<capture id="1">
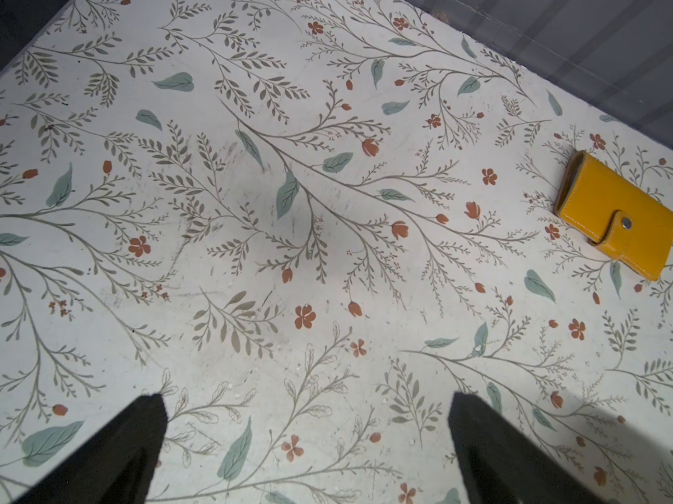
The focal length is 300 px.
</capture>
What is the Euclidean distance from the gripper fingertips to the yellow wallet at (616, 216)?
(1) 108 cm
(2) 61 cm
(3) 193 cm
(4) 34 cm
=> 4
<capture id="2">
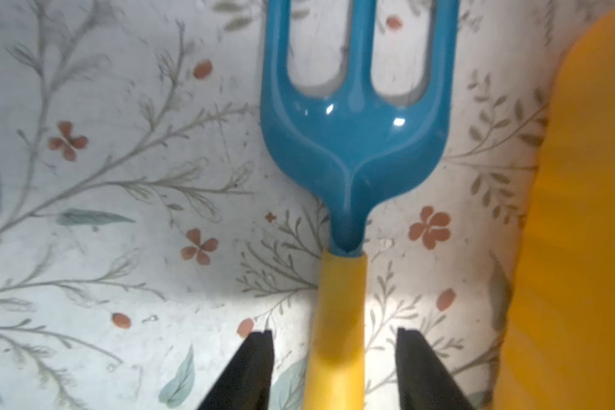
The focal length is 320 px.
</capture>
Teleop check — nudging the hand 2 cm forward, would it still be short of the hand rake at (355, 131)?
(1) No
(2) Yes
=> 2
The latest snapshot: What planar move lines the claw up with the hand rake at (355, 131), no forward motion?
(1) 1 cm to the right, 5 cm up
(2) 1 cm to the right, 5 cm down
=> 1
